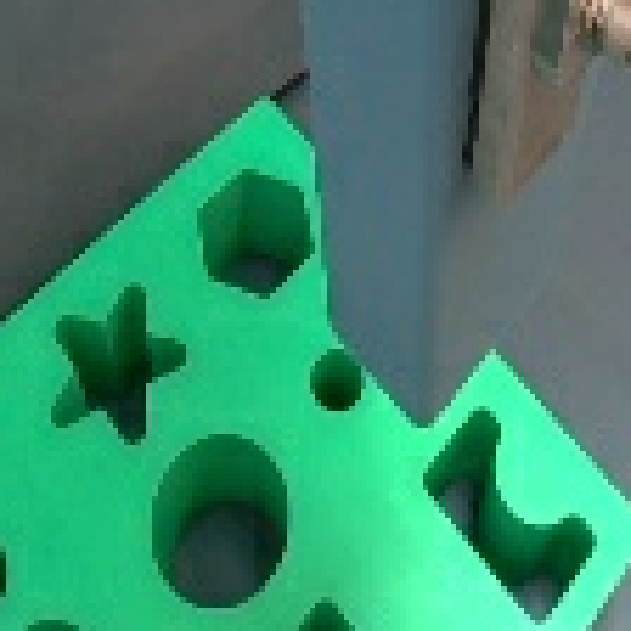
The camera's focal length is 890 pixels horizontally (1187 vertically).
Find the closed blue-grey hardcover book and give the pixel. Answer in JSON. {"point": null}
Where in the image do you see the green board, and how far from the camera (in centimetres)? Answer in JSON. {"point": [8, 583], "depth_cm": 33}
The surface at [459, 53]: less than 29 centimetres from camera? Answer in JSON. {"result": true}
Would you say the surface at [183, 470] or the surface at [566, 340] is farther from the camera? Answer in JSON. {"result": "surface at [566, 340]"}
